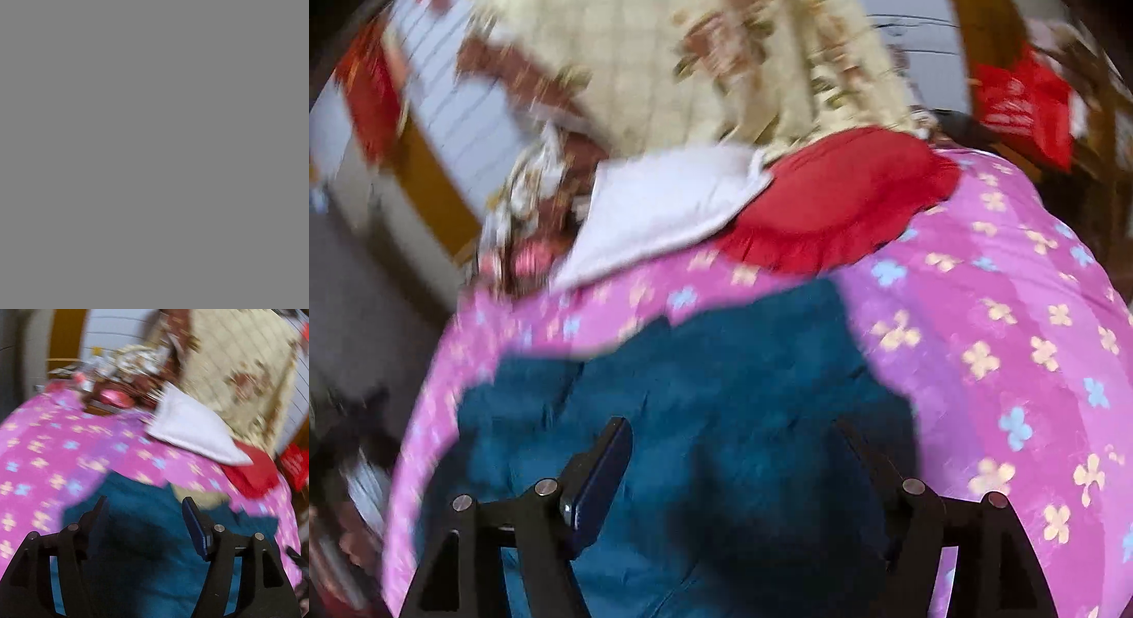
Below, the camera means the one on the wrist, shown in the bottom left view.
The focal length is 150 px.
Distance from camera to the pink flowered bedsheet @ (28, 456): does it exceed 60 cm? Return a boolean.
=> False
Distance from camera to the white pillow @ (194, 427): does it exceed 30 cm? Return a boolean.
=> True
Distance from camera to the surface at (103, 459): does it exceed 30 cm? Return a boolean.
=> True
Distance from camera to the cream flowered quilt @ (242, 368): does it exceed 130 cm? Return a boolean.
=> False
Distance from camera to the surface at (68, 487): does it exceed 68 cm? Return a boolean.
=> False
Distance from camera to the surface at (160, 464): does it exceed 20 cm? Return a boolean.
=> True
